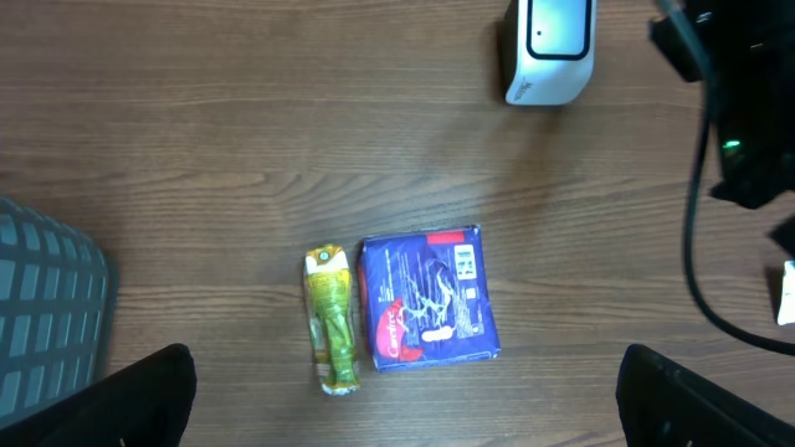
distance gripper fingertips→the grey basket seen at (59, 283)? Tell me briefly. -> Something like 13.5 in.
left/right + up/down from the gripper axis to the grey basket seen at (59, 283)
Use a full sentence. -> Move the gripper 10.5 in to the left and 4.2 in down.
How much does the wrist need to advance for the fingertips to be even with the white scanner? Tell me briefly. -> Approx. 16.2 in.
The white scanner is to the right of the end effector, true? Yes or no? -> yes
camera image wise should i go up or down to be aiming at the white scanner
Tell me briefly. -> Direction: up.
